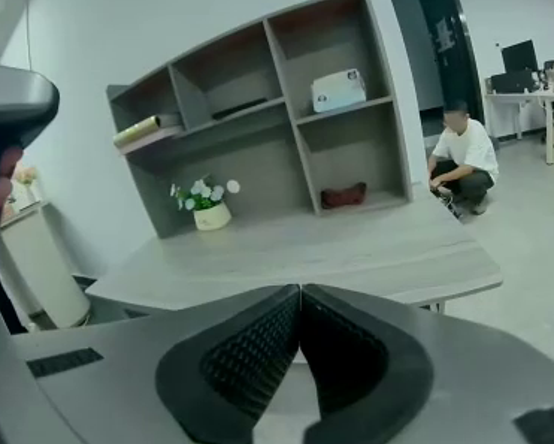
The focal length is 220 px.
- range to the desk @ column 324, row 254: 45 centimeters.
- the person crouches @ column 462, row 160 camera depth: 123 centimeters.
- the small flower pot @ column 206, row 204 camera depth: 72 centimeters.
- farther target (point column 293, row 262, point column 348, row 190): Point column 348, row 190.
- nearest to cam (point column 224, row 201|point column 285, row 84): Point column 285, row 84.
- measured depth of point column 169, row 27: 54 centimeters.
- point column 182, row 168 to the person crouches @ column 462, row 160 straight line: 171 centimeters.
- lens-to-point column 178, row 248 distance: 69 centimeters.
